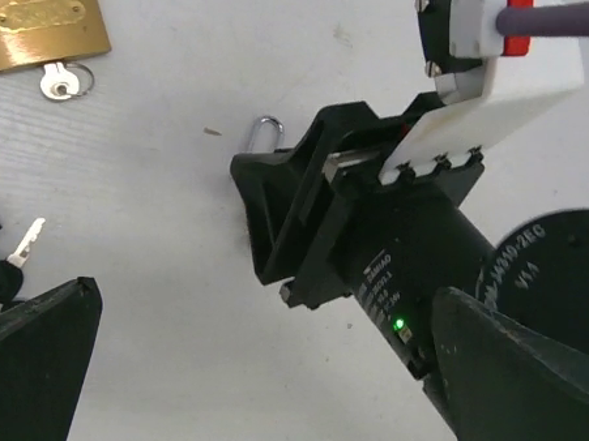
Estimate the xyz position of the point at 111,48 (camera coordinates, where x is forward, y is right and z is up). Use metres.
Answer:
(0.346, -0.112, 0.105)

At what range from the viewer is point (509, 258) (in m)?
0.13

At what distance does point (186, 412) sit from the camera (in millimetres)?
383

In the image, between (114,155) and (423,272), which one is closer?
(423,272)

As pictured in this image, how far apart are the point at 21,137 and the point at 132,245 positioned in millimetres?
92

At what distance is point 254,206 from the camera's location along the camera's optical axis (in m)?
0.30

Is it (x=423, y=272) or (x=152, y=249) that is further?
(x=152, y=249)

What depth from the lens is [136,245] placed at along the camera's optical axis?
0.36 metres

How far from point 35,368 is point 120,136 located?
0.851 ft

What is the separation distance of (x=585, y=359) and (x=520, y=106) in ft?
0.37

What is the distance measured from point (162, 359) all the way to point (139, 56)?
0.20 metres

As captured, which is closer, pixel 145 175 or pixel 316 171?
pixel 316 171

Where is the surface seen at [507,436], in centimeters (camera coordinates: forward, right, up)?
(10.0, 3.8, -3.8)

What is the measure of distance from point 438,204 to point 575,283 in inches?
3.79

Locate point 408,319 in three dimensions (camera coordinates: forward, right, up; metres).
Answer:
(0.202, 0.040, -0.035)

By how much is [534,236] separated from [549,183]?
466mm

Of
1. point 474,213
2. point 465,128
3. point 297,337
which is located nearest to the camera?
point 465,128

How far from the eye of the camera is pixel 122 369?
0.36 meters

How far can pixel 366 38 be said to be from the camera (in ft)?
1.44

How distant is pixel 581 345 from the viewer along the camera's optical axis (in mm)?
123

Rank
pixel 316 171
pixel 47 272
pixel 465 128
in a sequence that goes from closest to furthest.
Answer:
pixel 465 128
pixel 316 171
pixel 47 272

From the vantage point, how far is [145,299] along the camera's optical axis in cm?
36.5

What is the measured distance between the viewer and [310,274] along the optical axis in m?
0.24
